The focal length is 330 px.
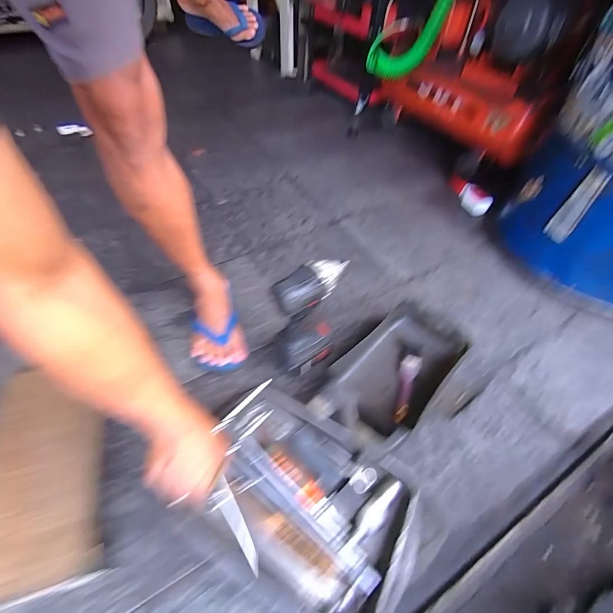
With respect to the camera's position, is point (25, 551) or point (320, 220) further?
point (320, 220)

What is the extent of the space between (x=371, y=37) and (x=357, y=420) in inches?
57.16

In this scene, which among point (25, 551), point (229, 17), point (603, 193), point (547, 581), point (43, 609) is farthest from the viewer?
point (229, 17)

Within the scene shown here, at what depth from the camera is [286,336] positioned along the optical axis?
2.082 ft

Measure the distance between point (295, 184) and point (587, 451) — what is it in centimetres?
105.5

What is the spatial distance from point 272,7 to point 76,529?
7.618ft

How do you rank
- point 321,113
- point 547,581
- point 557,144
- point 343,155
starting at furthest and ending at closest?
point 321,113 > point 343,155 > point 557,144 > point 547,581

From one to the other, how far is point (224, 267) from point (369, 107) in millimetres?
1069

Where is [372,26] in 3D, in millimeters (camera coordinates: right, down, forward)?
(259, -1095, 1291)

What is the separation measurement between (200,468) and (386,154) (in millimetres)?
1336

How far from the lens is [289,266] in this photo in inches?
35.43

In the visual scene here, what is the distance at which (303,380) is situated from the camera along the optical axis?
26.84 inches

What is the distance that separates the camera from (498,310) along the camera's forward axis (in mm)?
844

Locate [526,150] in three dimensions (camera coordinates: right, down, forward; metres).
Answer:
(0.672, -0.477, 1.013)

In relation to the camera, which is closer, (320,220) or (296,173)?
(320,220)

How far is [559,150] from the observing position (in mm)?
801

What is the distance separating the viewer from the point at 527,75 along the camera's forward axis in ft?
3.258

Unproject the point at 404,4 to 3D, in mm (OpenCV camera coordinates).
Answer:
(386, -1185, 1299)

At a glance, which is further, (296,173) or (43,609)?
(296,173)

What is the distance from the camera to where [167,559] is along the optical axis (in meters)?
0.501

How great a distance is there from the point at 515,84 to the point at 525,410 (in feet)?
3.216

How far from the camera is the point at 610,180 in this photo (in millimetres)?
710

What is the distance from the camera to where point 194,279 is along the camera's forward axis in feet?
2.256
